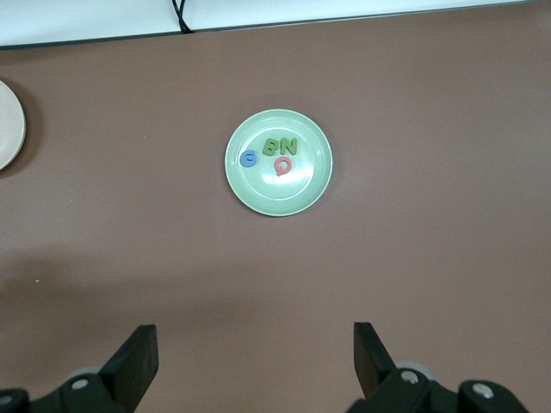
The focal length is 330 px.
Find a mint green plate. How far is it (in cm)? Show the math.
Position in the image: (278, 152)
Edge pixels: (278, 109), (278, 216)
Size in the image = 216 - 109 = 107 px
Physical size ≈ 20.0 cm
Distance = focal length * physical size / size in the image = 330 * 20.0 / 107 = 61.7 cm
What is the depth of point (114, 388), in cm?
11.2
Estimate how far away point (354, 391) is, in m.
0.63
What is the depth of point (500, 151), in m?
0.65
